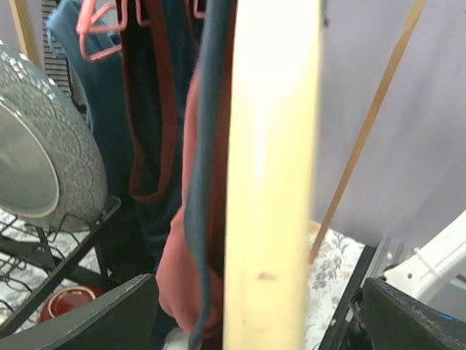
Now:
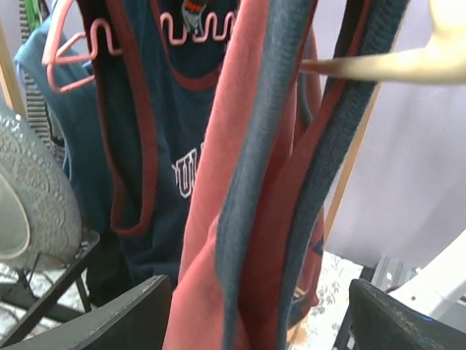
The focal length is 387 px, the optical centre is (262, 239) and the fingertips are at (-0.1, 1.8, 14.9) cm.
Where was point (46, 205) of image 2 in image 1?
[76, 169]
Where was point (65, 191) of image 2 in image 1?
[94, 156]
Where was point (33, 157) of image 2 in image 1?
[67, 123]
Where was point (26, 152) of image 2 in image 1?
[60, 119]
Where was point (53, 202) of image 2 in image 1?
[83, 166]
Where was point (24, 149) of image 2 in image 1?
[59, 116]
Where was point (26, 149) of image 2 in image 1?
[61, 116]
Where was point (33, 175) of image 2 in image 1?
[66, 140]
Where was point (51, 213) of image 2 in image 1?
[80, 177]
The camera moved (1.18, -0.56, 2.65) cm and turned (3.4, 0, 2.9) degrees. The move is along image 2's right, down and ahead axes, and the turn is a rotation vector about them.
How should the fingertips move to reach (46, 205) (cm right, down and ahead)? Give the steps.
Match in image 1: (76, 169)
Lens distortion: small
With the camera's turn undone = (76, 169) rotated by (-3.4, 0, -2.9) degrees = (75, 202)
Parallax in x = 75 − 46 = 29 px
Pixels from centre = 75 − 262 = -187 px
Depth = (focal length × move right − pixels from centre × move ahead) ÷ parallax = (387 × 1.18 − (-187) × 2.65) ÷ 29 = (456.66 − (-495.55)) ÷ 29 = 952.21 ÷ 29 = 32.8 cm
Right of the camera ≈ -18.5 cm
Down from the camera ≈ -2.9 cm
Offset = (right, down, depth) − fingertips = (-18.5, -2.9, 32.8) − (-0.1, 1.8, 14.9) = (-18.4, -4.7, 17.9) cm
Between the fingers? no
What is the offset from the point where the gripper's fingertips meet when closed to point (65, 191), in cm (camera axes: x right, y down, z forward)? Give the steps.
Match in image 1: (94, 156)
Lens distortion: small
With the camera's turn undone = (94, 156) rotated by (-3.4, 0, -2.9) degrees = (92, 188)
Parallax in x = 92 − 65 = 27 px
Pixels from centre = 92 − 262 = -170 px
Depth = (focal length × move right − pixels from centre × move ahead) ÷ parallax = (387 × 1.18 − (-170) × 2.65) ÷ 27 = (456.66 − (-450.5)) ÷ 27 = 907.16 ÷ 27 = 33.6 cm
Right of the camera ≈ -17.3 cm
Down from the camera ≈ -4.2 cm
Offset = (right, down, depth) − fingertips = (-17.3, -4.2, 33.6) − (-0.1, 1.8, 14.9) = (-17.2, -6.0, 18.7) cm
Between the fingers? no
